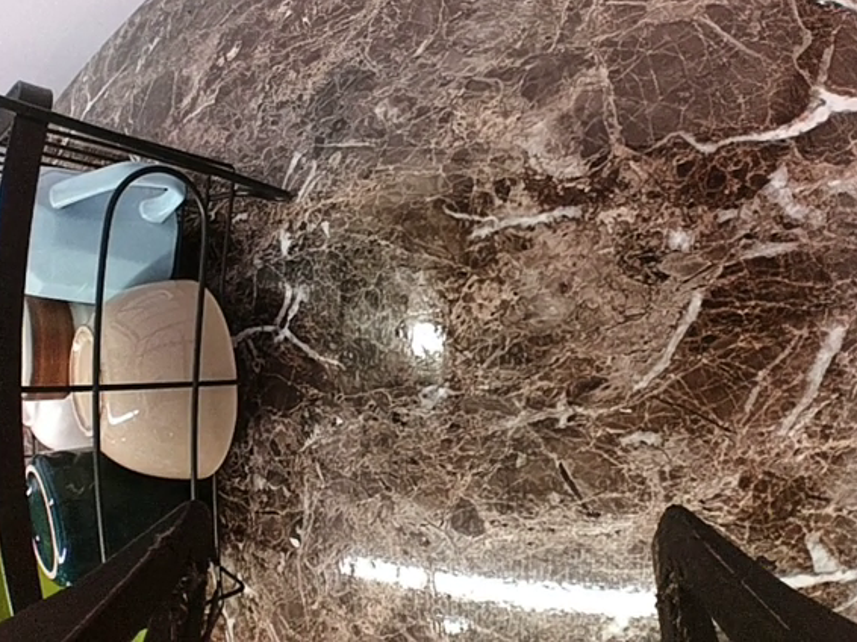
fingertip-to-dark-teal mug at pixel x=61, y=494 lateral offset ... left: 20.1 centimetres
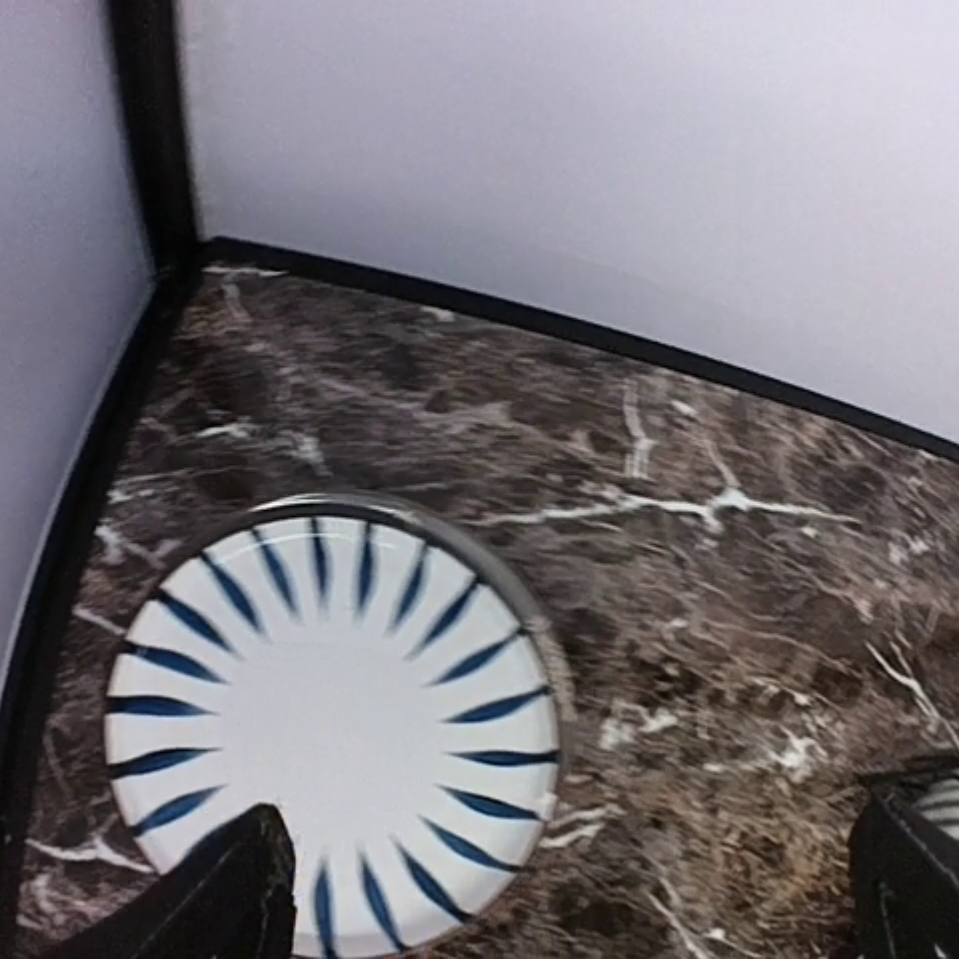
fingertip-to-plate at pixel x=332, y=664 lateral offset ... left: 10.6 centimetres
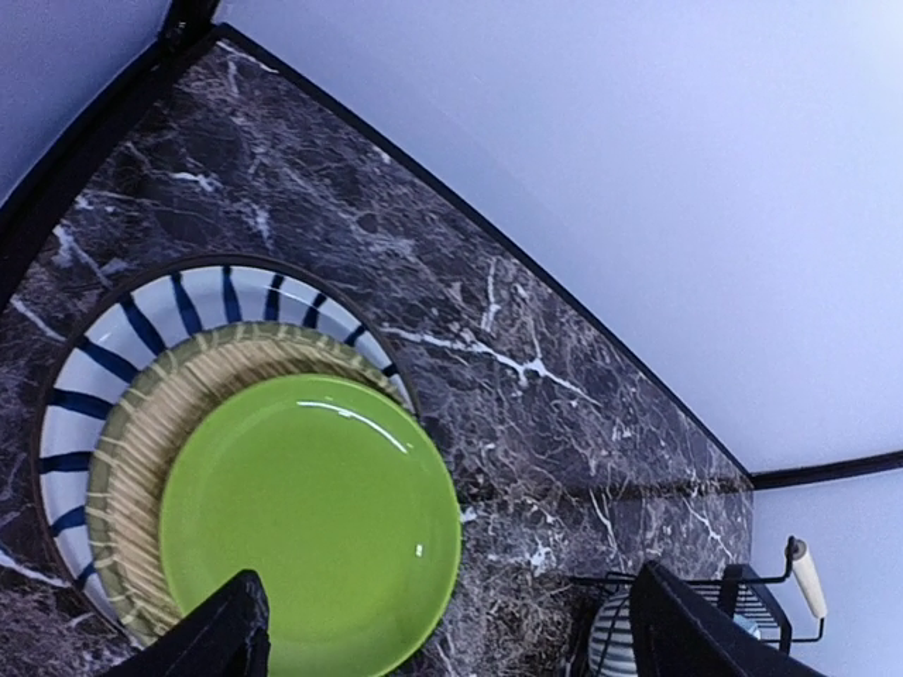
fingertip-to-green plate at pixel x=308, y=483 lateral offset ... left: 6.5 centimetres
